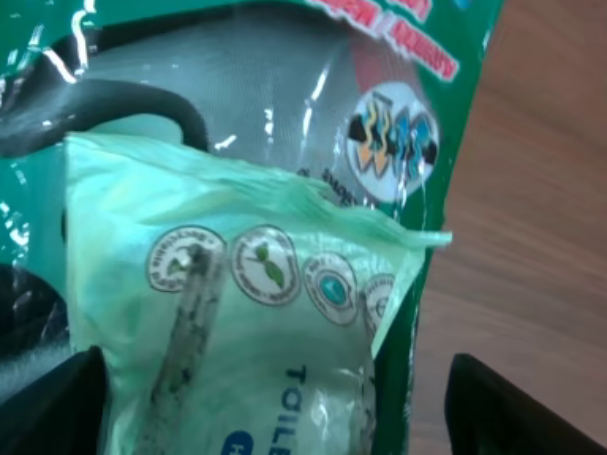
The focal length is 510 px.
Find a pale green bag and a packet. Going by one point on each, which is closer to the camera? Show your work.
Pale green bag: pixel (204, 233), depth: about 10.1 cm
Packet: pixel (260, 33), depth: about 12.1 cm
Compare the depths: 10.1 < 12.1
Answer: pale green bag
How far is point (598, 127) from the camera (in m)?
0.200
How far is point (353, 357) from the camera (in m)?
0.103
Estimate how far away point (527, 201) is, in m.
0.181
